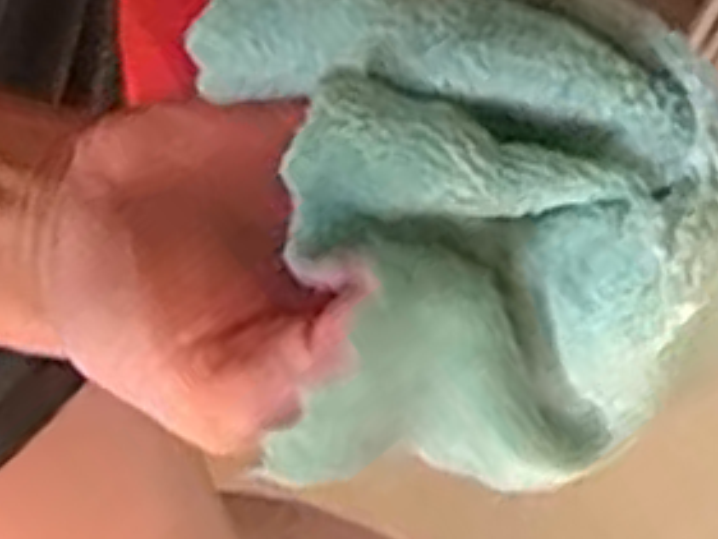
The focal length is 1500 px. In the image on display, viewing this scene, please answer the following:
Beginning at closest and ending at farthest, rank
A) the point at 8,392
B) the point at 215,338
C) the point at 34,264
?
the point at 215,338
the point at 34,264
the point at 8,392

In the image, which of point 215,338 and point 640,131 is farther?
point 215,338

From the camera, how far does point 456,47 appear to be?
11.36 inches

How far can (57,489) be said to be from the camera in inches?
20.93

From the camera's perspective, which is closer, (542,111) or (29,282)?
(542,111)

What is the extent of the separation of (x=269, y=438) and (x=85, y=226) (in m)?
0.069

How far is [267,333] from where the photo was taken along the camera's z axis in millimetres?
307

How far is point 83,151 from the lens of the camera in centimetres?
34.7

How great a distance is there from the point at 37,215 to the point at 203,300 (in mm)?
52

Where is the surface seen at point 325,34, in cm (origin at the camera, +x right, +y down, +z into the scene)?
(-0.7, -4.7, 30.1)

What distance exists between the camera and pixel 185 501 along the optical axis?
1.896 feet

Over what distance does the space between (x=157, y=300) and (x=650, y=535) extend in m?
0.673

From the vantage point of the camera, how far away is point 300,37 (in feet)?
0.995

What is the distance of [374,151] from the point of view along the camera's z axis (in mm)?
289

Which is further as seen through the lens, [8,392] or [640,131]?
[8,392]

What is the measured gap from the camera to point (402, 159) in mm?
288

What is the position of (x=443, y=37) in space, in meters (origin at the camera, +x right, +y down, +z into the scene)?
(0.016, -0.045, 0.291)

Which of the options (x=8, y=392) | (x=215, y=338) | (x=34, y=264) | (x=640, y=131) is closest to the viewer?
(x=640, y=131)

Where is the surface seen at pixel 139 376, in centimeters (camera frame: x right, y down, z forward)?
(-4.6, 2.2, 31.7)

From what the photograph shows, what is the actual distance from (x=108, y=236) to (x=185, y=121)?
37 mm

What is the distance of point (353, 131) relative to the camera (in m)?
0.290

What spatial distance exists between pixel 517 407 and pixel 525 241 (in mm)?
32

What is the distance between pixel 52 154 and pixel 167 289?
56 millimetres
